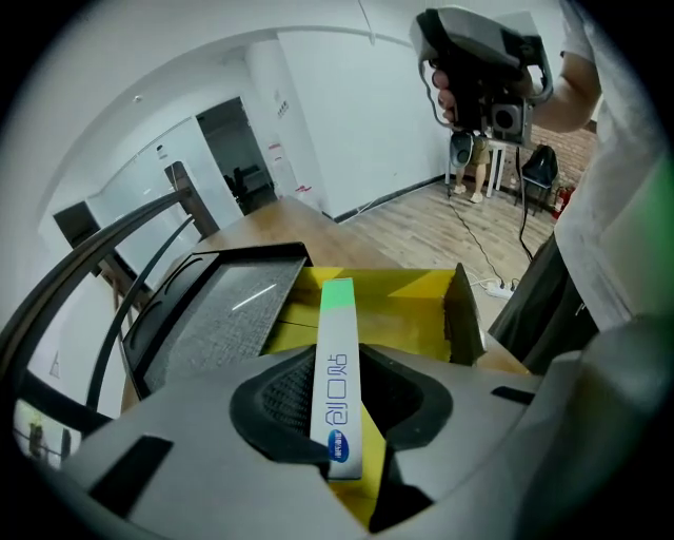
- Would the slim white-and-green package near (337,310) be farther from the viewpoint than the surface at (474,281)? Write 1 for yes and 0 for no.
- 0
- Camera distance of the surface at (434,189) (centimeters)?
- 220.8cm
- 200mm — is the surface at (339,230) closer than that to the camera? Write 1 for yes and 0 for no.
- 0
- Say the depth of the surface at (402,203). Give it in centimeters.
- 210.4cm
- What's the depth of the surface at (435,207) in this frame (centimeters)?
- 180.7cm
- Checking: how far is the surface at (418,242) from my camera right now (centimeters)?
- 143.4cm
